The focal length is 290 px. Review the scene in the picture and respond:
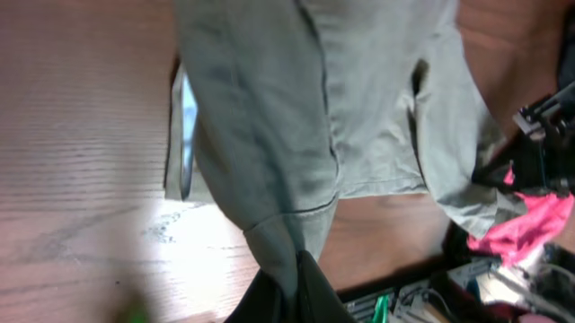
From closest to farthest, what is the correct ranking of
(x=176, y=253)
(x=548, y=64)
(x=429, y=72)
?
(x=176, y=253) < (x=429, y=72) < (x=548, y=64)

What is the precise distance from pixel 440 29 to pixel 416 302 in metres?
0.454

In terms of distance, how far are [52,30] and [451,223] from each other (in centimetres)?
61.9

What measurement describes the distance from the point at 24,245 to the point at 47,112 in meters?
0.122

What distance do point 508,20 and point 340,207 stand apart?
1.177ft

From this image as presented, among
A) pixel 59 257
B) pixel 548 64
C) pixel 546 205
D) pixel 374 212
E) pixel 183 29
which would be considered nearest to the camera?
pixel 183 29

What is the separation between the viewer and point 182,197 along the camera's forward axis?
0.300 meters

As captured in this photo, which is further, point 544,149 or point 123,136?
point 544,149

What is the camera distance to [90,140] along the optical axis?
24.5cm

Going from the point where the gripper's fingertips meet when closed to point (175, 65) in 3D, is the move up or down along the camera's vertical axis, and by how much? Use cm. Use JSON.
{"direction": "up", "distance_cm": 11.8}

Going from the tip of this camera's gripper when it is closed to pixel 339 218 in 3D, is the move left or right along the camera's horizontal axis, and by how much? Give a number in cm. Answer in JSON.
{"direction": "right", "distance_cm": 7.0}

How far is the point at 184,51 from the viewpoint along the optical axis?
250 mm

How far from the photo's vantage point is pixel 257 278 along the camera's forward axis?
0.243 feet

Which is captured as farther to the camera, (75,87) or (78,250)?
(78,250)

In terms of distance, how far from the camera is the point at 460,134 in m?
0.416

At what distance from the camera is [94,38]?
0.726 ft

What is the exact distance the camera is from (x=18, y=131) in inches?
8.74

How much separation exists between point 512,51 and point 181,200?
519 mm

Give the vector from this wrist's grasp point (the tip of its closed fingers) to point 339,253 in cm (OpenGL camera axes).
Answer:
(7.5, -10.3, -34.0)

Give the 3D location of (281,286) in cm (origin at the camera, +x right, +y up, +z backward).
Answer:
(-0.2, -3.1, -7.2)

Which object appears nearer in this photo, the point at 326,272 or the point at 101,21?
the point at 101,21

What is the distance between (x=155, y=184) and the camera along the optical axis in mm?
283

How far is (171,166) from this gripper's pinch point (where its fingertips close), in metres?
0.222

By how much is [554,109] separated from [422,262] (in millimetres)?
324

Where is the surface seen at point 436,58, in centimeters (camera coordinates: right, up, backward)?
(18.3, 12.9, -36.2)

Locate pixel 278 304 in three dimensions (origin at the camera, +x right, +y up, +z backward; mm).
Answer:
(-3, -33, -67)

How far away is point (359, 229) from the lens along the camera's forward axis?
437 millimetres
